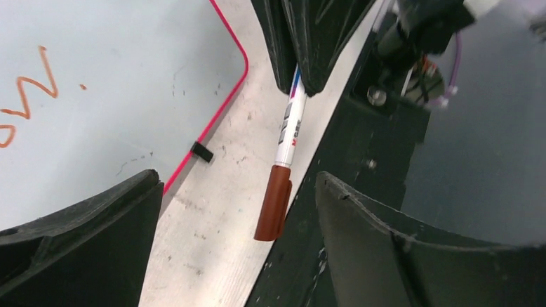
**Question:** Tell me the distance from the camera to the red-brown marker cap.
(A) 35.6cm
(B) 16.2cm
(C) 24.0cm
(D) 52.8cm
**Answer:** (B) 16.2cm

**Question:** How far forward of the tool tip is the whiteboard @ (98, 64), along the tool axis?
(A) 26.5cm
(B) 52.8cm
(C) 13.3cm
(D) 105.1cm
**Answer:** (C) 13.3cm

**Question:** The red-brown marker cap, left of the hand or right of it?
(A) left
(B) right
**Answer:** (B) right

